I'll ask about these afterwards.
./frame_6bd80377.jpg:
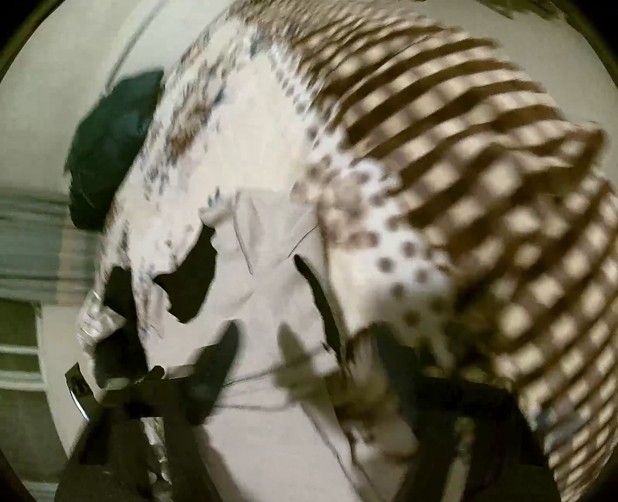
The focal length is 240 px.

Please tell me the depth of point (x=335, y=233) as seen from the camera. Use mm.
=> 184
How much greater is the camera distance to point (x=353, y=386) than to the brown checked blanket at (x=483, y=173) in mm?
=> 46
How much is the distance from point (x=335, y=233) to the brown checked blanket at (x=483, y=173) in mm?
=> 121
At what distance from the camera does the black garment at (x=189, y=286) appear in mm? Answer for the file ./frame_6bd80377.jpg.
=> 307
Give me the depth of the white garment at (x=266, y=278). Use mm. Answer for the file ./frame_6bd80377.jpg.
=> 215
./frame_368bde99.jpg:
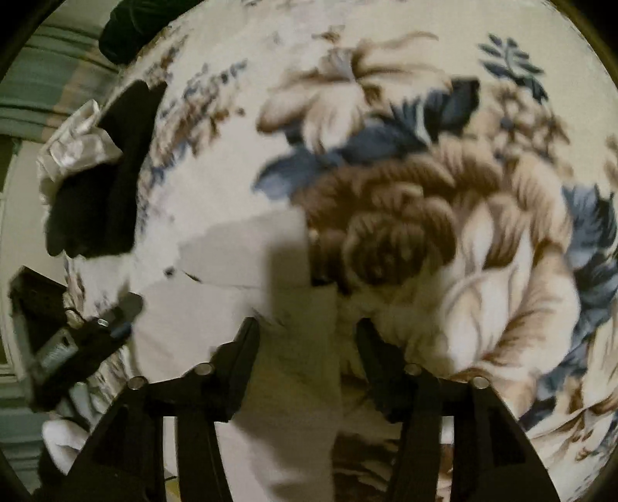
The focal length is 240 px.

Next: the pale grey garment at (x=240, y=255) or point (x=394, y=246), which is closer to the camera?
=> point (x=394, y=246)
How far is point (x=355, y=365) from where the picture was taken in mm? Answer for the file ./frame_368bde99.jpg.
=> 121
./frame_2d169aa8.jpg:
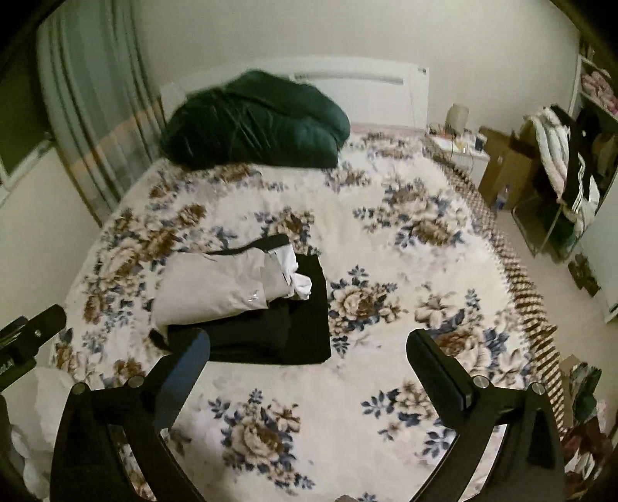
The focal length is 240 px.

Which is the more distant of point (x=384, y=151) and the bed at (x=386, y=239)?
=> point (x=384, y=151)
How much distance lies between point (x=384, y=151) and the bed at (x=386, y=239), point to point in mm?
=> 686
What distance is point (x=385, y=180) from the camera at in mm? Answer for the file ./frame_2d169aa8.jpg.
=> 965
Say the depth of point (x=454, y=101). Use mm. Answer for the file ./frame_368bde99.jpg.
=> 98
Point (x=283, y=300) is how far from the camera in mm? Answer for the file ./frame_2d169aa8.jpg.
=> 506
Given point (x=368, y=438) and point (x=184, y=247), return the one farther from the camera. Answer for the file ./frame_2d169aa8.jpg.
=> point (x=184, y=247)
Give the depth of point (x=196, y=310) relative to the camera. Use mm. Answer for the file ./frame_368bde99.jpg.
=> 171
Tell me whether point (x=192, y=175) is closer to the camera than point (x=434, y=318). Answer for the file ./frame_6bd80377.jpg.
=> No
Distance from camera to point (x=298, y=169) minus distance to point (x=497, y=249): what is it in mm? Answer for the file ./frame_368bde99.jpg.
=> 55
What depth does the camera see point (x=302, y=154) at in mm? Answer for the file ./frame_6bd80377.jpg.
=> 210
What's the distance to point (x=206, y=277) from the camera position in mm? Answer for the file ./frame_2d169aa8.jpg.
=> 452
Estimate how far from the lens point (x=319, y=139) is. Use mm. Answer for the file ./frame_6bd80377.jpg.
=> 200
